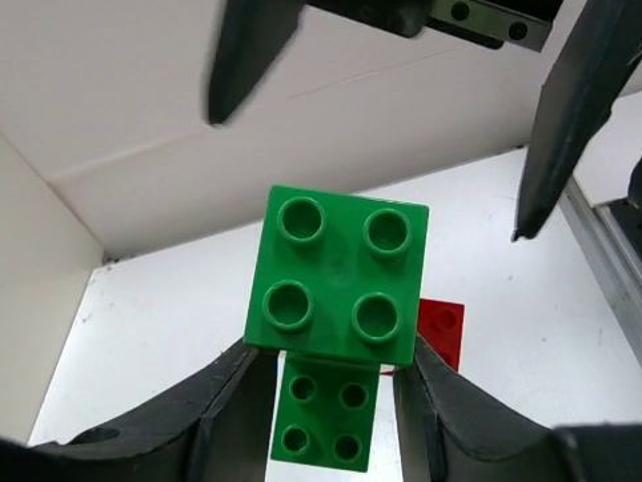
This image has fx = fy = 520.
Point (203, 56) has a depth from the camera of 27.3 inches.
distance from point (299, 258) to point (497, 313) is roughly 19.5 inches
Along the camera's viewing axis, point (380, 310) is 3.7 inches out.
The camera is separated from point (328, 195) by 3.9 inches.
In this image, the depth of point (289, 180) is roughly 32.3 inches.
